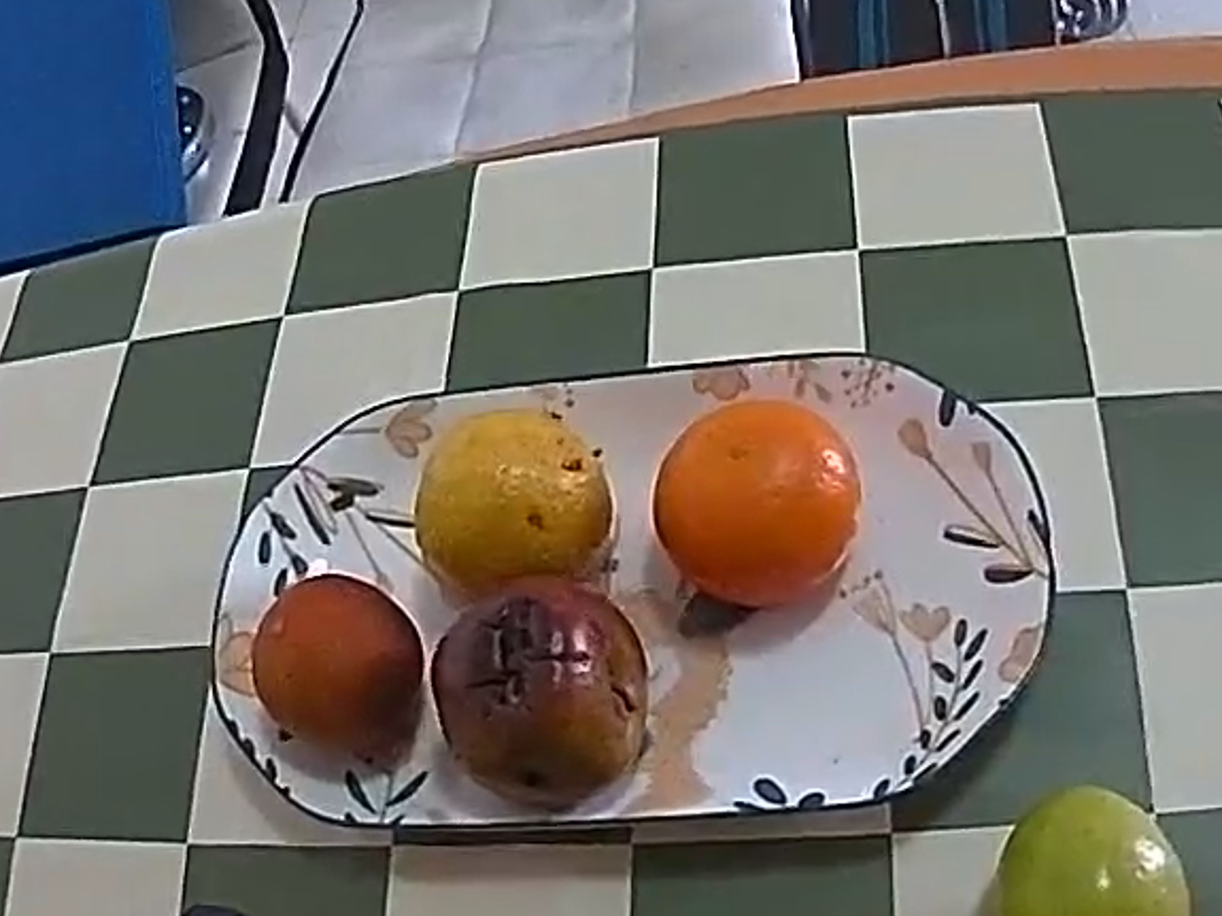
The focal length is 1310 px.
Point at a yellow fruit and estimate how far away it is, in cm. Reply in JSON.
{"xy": [519, 496], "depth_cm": 39.1}
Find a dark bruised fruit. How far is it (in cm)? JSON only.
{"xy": [545, 693], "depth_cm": 35.8}
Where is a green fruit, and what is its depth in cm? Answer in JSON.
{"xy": [1089, 893], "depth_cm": 33.1}
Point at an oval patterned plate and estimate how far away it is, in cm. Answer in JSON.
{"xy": [951, 608], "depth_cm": 41.0}
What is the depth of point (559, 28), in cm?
104.5
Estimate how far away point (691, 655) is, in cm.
41.9
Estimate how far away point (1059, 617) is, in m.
0.415
